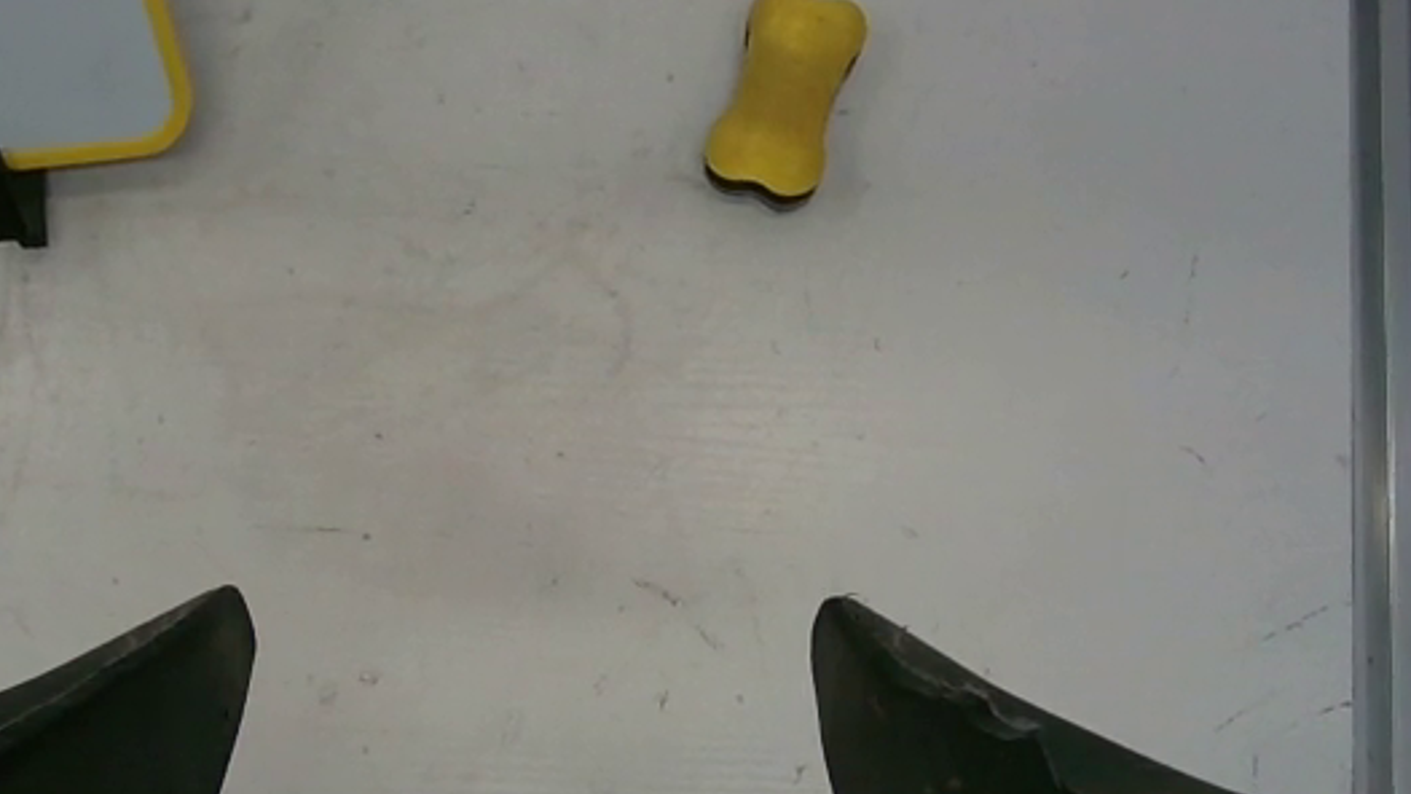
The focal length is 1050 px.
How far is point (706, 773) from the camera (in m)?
0.354
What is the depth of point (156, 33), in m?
0.331
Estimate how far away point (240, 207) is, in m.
0.378
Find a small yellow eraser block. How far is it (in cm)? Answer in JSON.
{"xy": [806, 36], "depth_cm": 35.4}
